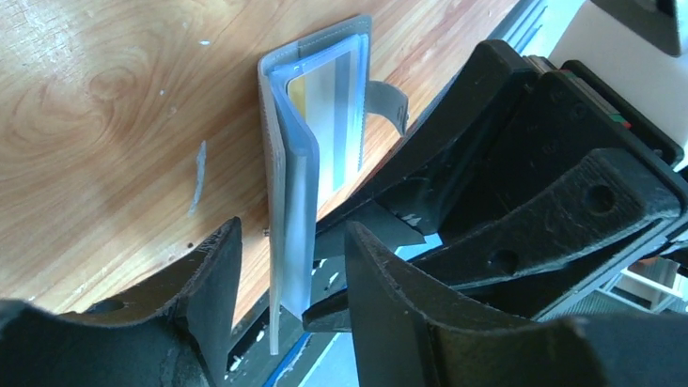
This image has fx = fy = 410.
Question: Along the line the hand is pointing, how far ahead of the fingertips does the card holder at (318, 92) lie? No need to be exact. Spell it out.
Answer: Three inches

Question: Test item: indicate whether the card holder is located left or right of the gripper.
Answer: Right

